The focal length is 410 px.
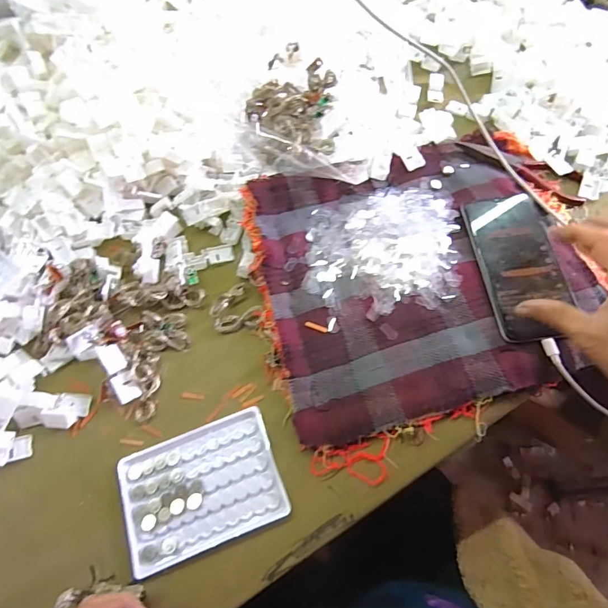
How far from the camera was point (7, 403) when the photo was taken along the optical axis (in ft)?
1.20

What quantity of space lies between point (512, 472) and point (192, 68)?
1.09 m

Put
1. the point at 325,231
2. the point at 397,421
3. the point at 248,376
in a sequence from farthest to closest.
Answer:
the point at 325,231 → the point at 248,376 → the point at 397,421

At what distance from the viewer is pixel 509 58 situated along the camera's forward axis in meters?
0.55

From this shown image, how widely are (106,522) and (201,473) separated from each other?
0.09 m

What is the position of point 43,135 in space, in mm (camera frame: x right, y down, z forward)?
(-291, -187, 461)

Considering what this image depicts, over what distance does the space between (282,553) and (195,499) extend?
84mm

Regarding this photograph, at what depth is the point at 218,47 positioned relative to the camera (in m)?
0.53

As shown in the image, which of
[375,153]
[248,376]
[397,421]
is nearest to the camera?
[397,421]

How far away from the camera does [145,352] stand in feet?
1.32

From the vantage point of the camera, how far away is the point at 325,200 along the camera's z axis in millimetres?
459

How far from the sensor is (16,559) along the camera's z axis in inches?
13.51

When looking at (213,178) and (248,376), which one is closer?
(248,376)

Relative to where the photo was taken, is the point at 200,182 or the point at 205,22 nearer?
the point at 200,182

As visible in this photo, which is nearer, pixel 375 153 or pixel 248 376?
pixel 248 376

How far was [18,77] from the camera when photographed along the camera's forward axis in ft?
1.51

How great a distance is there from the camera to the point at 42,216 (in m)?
0.44

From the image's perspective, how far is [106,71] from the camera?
0.47 meters

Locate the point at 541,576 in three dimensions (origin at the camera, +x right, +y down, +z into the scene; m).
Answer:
(0.223, 0.256, 0.387)

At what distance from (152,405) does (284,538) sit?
16.6cm

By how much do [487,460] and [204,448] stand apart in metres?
0.91

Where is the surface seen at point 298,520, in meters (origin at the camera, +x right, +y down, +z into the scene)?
(-0.004, 0.177, 0.337)

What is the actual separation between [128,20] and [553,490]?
124.1cm
